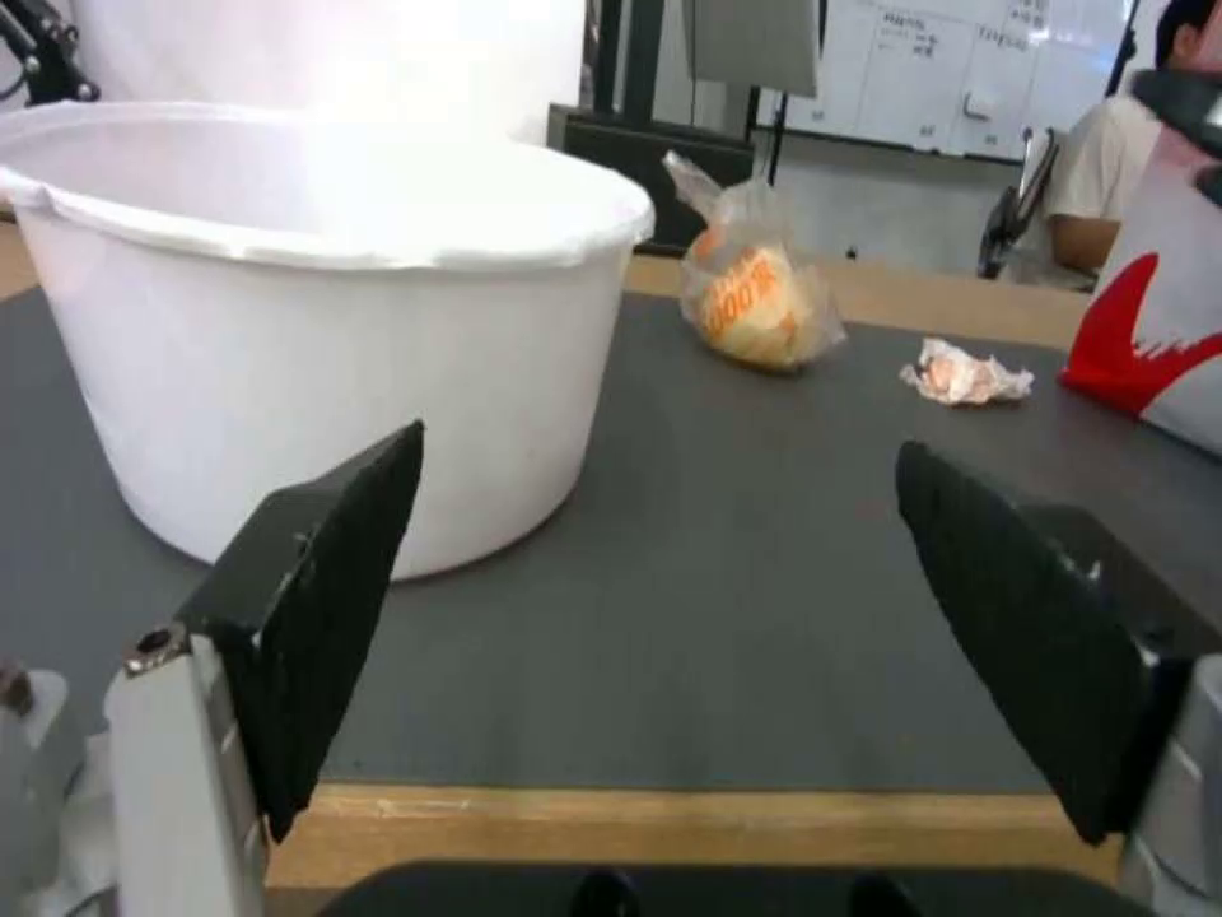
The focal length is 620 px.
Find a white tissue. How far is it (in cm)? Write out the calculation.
Pixel: (948, 373)
Endpoints: (958, 404), (973, 358)
Size in the image = √((973 - 958)² + (404 - 358)²) = 48 px
True size ≈ 3.3 cm
Distance from the camera = focal length × true size / size in the image = 620 × 3.3 / 48 = 42.6 cm
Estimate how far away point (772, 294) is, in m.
0.387
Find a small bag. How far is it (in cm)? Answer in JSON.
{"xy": [758, 310], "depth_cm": 38.7}
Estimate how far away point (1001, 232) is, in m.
2.108
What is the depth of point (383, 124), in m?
0.325
